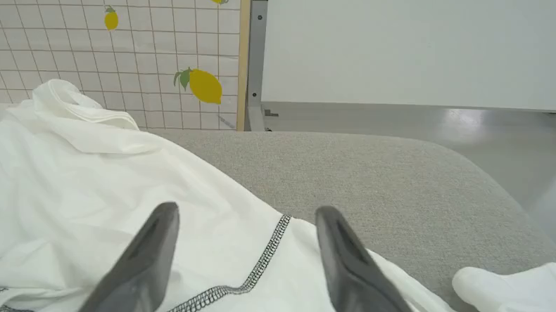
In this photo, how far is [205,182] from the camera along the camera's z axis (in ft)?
0.976

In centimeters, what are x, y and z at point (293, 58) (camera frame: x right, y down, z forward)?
(4.2, -27.9, 103.1)

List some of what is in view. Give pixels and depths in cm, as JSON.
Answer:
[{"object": "wheeled white board", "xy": [454, 15], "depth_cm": 101.0}]

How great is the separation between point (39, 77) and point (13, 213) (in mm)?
717

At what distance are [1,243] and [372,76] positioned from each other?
1.034 m

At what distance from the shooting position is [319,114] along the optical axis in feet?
3.885

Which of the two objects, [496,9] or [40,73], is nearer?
[40,73]

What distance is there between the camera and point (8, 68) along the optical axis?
0.784 meters

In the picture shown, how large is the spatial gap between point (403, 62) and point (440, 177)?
760mm

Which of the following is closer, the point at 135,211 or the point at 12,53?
the point at 135,211

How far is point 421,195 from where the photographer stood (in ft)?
1.178

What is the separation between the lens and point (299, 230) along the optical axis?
0.270 metres

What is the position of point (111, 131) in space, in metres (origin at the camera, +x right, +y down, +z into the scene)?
(-0.161, -0.025, 0.319)

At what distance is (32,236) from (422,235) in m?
0.316

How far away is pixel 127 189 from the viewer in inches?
11.04

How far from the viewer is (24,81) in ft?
2.645

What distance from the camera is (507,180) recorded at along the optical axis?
40.74 inches

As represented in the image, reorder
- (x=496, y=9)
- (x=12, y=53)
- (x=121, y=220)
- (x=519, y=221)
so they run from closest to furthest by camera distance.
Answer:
(x=121, y=220)
(x=519, y=221)
(x=12, y=53)
(x=496, y=9)
